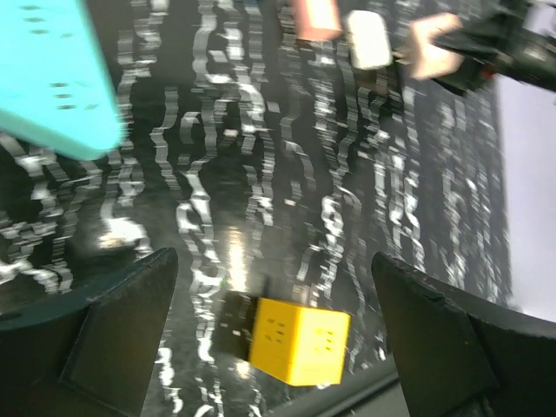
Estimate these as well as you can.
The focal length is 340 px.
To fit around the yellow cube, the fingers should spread 0.082 m.
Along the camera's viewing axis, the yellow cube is 0.265 m out.
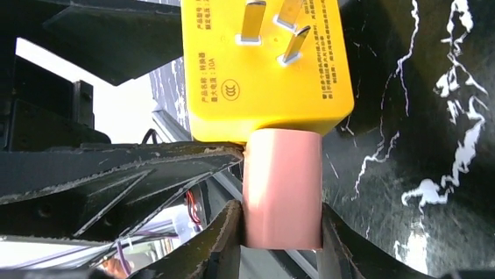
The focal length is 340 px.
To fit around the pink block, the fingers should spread 0.028 m.
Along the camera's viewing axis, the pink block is 0.119 m out.
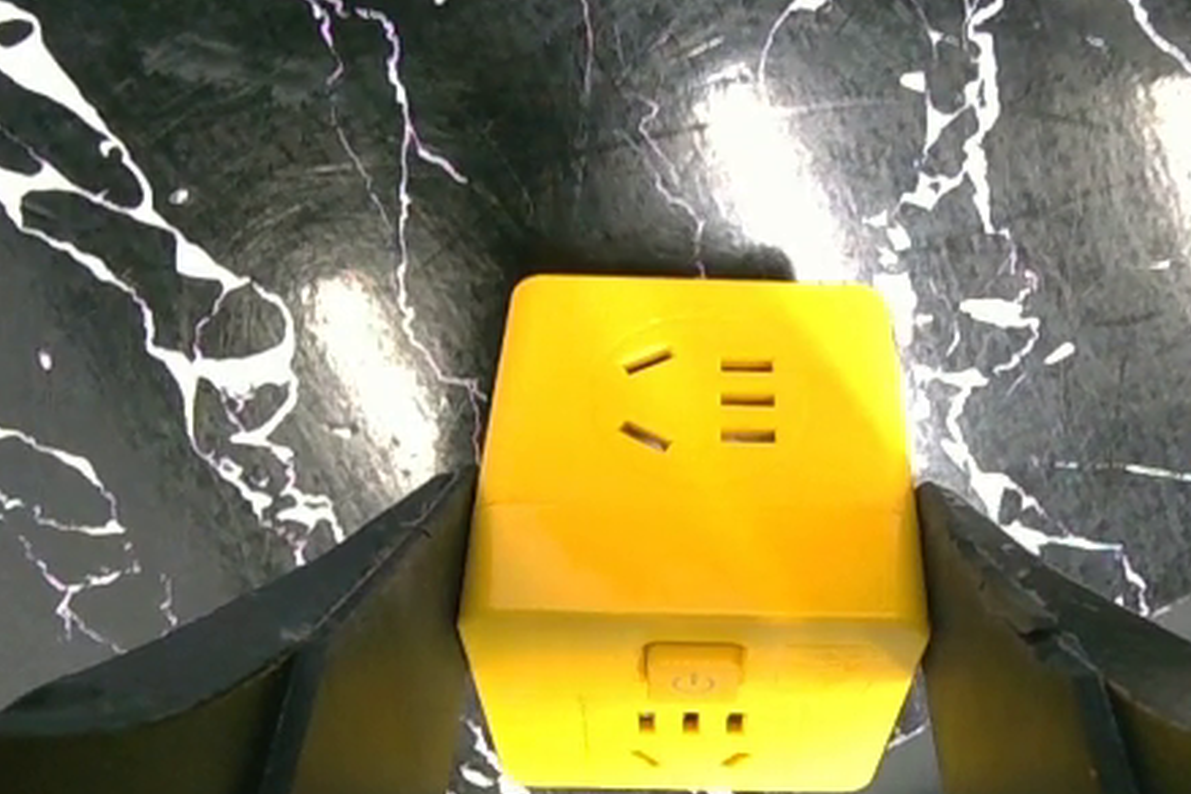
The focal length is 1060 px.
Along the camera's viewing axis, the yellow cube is 0.150 m out.
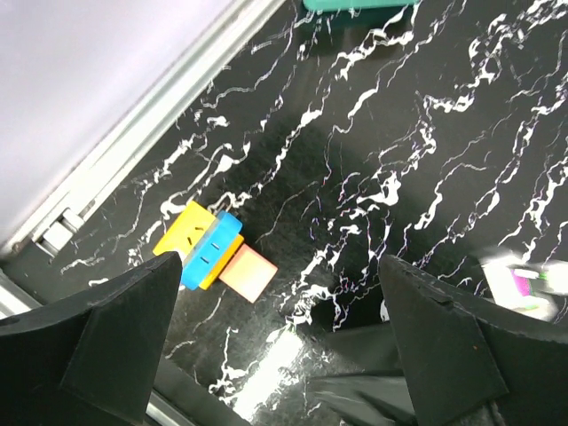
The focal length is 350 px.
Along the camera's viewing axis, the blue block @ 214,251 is 0.254 m out.
